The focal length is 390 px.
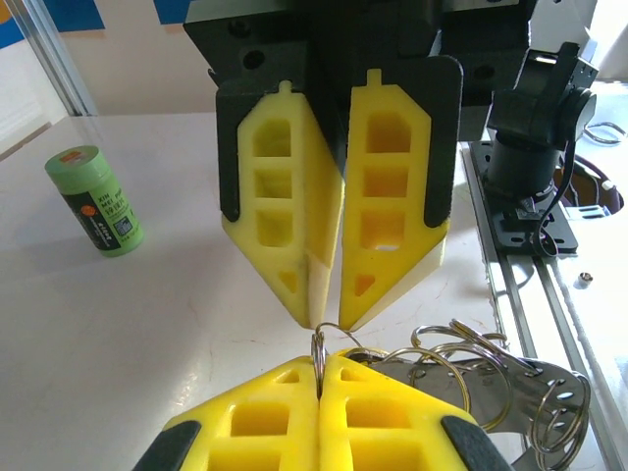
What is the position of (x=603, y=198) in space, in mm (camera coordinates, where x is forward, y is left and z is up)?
(399, -303, 38)

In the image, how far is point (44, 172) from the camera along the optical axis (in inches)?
22.34

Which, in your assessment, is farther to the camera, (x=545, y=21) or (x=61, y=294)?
(x=61, y=294)

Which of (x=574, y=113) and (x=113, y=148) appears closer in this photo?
(x=574, y=113)

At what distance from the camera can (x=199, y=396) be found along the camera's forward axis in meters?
0.282

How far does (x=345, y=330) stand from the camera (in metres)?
0.100

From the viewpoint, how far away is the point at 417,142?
0.301 feet

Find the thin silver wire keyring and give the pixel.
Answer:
[316, 345]

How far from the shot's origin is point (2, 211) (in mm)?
499

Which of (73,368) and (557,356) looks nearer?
(557,356)

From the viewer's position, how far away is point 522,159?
0.365 metres

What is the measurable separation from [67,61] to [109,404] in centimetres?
72.2

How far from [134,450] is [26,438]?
8.5 cm

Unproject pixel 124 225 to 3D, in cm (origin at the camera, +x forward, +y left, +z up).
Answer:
(39.6, 19.6, 1.0)

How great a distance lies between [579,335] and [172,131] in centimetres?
60.1

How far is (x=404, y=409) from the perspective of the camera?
0.069 m

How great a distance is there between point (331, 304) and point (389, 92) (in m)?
0.256

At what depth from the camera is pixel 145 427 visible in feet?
0.883
